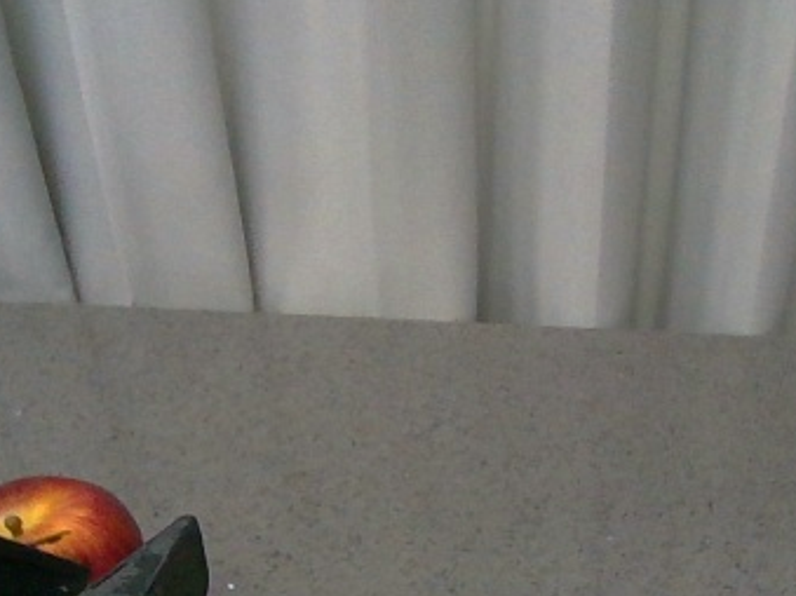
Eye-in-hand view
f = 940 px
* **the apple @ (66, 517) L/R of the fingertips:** left
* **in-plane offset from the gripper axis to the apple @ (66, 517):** 17 cm to the left, then 17 cm down
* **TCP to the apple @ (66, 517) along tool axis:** 20 cm
